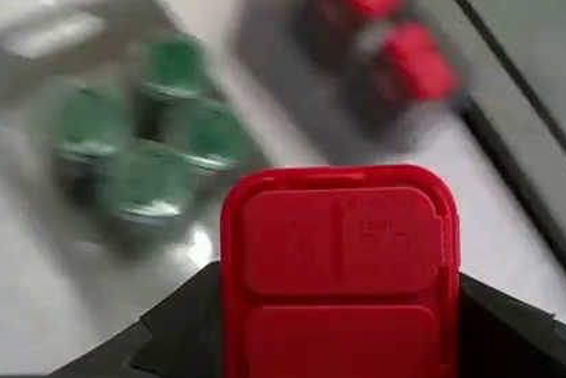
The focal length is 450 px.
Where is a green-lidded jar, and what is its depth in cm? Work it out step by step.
Location: (172, 79)
Opposite edges: (136, 85), (206, 85)
Span in pixels = 206 − 136 = 70 px
Physical span ≈ 4.1 cm
Depth = focal length × physical span / span in pixels = 450 × 4.1 / 70 = 26.4 cm
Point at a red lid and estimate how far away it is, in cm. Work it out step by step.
Location: (338, 236)
Opposite edges: (224, 312), (455, 308)
Span in pixels = √((455 − 224)² + (312 − 308)²) = 231 px
Physical span ≈ 4.4 cm
Depth = focal length × physical span / span in pixels = 450 × 4.4 / 231 = 8.6 cm
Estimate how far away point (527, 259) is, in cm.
49.2
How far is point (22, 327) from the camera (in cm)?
30.2
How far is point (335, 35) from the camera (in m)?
0.405
